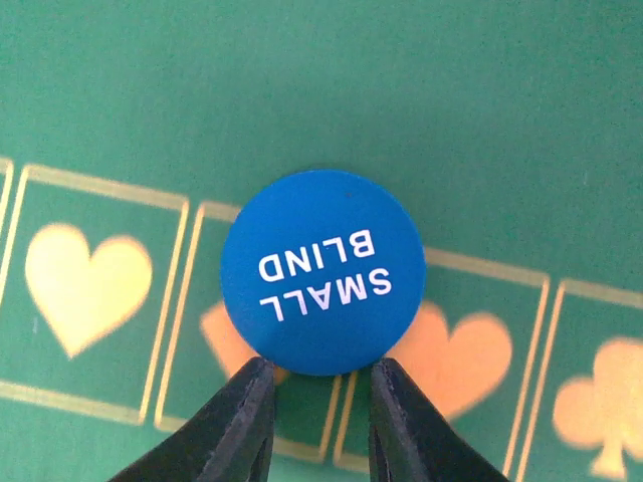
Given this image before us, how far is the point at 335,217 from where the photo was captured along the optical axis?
0.289 feet

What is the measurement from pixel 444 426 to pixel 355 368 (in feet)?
0.10

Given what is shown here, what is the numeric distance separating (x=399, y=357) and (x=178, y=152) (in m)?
0.07

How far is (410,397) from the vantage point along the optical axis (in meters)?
0.07

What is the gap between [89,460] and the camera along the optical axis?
96mm

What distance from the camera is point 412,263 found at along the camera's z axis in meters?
0.09

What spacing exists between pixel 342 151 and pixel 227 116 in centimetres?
2.9

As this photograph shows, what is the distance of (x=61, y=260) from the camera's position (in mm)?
96

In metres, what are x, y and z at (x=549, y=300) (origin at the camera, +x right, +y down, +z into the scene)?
(0.056, 0.015, 0.096)

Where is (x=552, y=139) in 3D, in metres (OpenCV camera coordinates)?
(0.056, -0.025, 0.095)

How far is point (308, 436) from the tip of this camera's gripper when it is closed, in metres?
0.01

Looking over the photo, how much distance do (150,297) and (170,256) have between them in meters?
0.01

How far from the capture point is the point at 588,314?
0.10m

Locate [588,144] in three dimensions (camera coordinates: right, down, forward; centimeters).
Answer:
(6.5, -2.4, 9.5)

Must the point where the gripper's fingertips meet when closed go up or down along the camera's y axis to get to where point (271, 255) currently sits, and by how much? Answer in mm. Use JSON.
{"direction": "up", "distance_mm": 30}

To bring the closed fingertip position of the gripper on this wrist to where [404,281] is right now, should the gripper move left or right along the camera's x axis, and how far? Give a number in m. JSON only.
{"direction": "right", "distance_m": 0.017}

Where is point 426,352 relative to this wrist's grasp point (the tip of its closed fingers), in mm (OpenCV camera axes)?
(24, -6, 0)

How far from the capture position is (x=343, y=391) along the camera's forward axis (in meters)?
0.10

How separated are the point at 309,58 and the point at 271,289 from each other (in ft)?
0.18

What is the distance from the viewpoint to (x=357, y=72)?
96mm

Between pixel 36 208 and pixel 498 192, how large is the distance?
0.373 feet

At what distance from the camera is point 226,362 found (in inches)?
3.78
